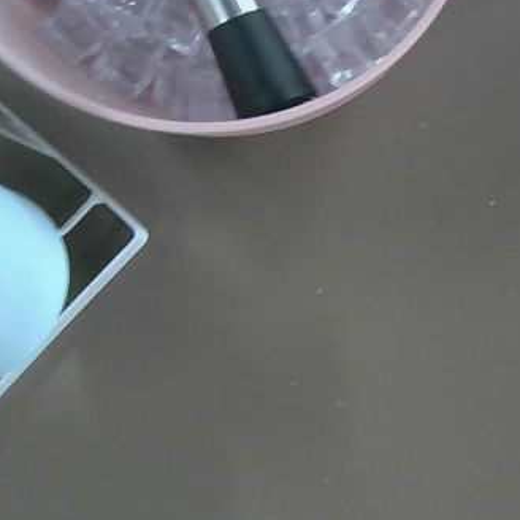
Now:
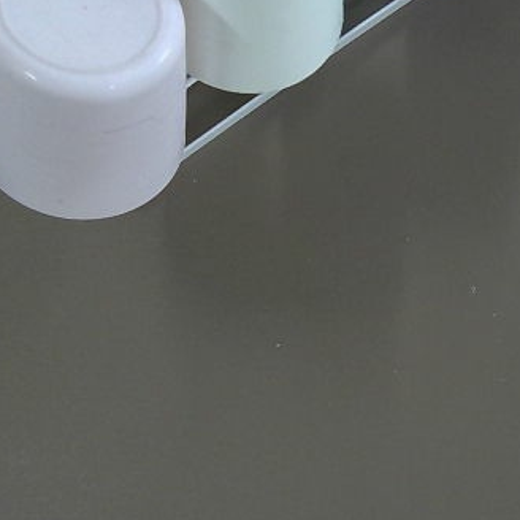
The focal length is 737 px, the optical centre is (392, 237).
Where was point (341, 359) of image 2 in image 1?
out of view
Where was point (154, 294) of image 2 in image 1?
out of view
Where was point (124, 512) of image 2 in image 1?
out of view
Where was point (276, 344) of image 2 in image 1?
out of view
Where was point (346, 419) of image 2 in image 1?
out of view
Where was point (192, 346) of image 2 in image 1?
out of view
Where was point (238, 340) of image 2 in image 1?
out of view
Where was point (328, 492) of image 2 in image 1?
out of view
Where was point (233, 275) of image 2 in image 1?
out of view
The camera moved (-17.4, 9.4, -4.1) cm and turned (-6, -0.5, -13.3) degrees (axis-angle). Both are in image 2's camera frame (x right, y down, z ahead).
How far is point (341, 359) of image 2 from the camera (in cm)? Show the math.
In image 1: out of view, so can't triangulate
Estimated depth ≈ 37.6 cm
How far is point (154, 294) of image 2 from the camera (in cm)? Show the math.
In image 1: out of view, so can't triangulate
Estimated depth ≈ 37.1 cm
